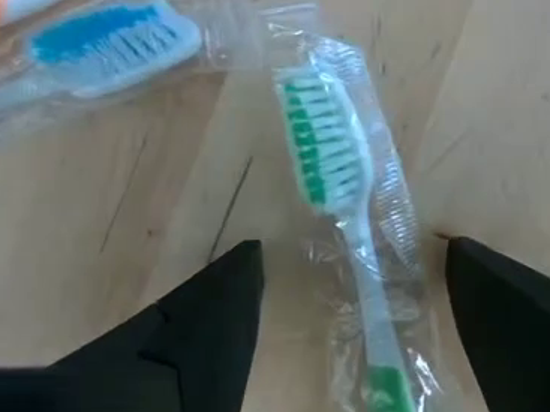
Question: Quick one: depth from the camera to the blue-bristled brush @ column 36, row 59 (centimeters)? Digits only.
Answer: 9.5

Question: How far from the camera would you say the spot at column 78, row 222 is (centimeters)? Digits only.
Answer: 9.9

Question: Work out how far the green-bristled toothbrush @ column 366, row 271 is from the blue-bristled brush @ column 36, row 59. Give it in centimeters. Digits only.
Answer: 7.5

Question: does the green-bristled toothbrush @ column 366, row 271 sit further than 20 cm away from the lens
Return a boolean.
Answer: false

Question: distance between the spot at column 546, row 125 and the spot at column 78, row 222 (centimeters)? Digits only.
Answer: 9.4

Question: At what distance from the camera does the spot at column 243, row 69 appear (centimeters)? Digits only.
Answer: 9.4

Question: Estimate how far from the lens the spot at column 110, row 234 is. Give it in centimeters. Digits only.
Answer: 9.9

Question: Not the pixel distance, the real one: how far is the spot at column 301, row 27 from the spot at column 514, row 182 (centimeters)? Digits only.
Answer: 5.2

